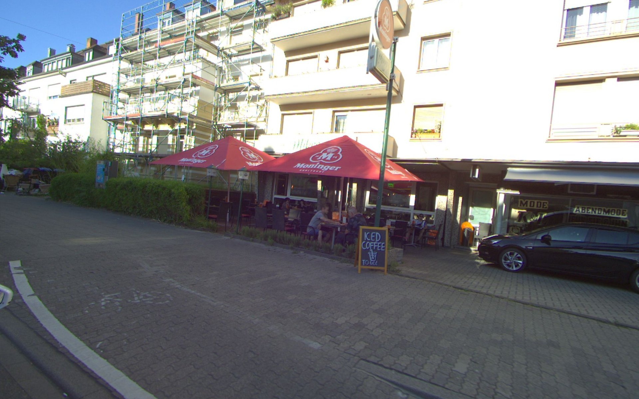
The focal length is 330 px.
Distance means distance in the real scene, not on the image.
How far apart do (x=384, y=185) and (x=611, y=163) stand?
6188mm

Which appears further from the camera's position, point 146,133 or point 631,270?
point 146,133

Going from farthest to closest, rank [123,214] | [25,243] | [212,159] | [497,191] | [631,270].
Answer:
[497,191]
[123,214]
[212,159]
[631,270]
[25,243]

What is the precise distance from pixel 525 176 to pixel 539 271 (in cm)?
268

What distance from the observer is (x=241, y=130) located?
19.0m

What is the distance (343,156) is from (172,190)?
5154 mm

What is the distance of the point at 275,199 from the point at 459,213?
374 inches

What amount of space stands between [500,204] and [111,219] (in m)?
12.8

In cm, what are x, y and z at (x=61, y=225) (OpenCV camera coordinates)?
(-669, 42, 846)

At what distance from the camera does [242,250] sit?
24.4 ft

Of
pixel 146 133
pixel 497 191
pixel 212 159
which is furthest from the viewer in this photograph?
pixel 146 133

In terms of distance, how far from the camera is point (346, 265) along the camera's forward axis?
6.68 meters

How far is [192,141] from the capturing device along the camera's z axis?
62.1ft

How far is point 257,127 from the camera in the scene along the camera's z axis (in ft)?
58.0

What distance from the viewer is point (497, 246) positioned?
29.5 ft

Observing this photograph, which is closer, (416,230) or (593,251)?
(593,251)

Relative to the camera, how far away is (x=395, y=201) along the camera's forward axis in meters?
22.8

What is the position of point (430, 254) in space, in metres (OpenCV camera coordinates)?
(3.56, 1.45, 10.66)

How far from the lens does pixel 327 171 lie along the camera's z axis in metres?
8.08

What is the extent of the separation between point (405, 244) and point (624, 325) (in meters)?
7.65

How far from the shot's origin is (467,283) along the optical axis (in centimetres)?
662

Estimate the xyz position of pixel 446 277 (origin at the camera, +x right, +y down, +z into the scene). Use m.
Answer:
(2.70, 1.43, 7.04)

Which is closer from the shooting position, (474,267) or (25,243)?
(25,243)
